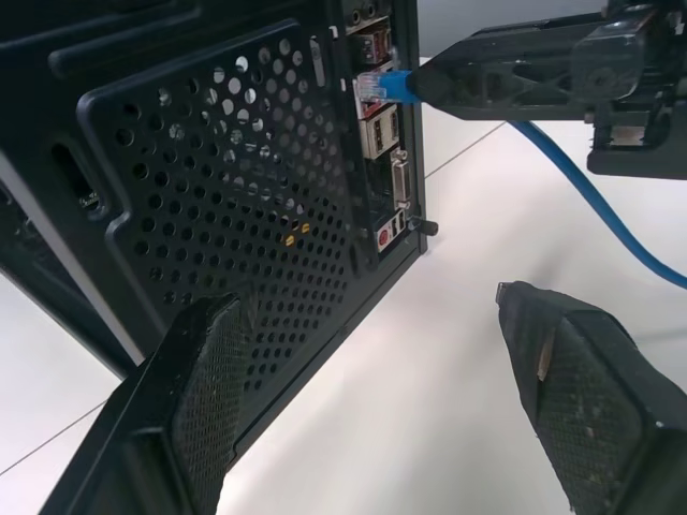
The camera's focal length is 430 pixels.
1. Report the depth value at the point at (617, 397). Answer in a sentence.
The camera is separated from the point at (617, 397) by 60 mm.
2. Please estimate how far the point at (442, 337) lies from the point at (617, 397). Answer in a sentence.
The distance of the point at (442, 337) from the point at (617, 397) is about 182 mm.
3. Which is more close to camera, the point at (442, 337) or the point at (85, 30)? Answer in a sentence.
Of the two, the point at (442, 337) and the point at (85, 30), the one nearest the camera is the point at (85, 30).
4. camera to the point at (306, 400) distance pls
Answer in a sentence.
Looking through the camera, the point at (306, 400) is about 222 mm away.
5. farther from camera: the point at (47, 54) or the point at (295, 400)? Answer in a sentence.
Looking at the point at (47, 54) and the point at (295, 400), the one further back is the point at (295, 400).
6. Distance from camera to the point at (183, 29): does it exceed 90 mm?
Yes
